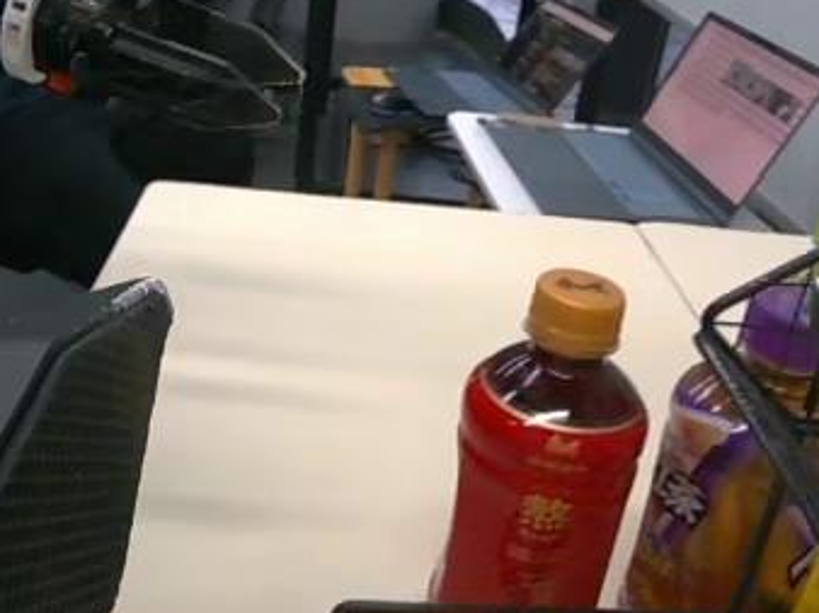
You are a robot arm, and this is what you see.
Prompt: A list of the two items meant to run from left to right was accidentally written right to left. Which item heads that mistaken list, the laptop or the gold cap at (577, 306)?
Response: the laptop

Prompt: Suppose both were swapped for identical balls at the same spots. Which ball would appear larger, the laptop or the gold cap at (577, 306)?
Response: the gold cap

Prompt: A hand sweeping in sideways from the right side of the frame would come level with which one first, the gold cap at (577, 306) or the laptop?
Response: the laptop

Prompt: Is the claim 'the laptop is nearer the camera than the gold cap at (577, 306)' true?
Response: no

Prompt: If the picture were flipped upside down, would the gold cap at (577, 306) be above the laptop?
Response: yes

